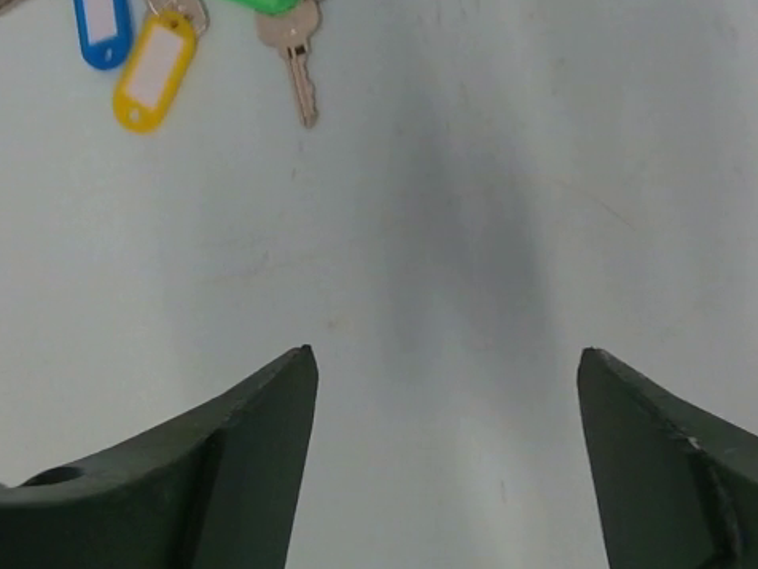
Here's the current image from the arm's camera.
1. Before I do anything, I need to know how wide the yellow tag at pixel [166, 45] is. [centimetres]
2.2 centimetres
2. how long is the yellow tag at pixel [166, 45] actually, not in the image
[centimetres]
5.1 centimetres
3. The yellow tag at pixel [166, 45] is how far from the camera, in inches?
9.9 inches
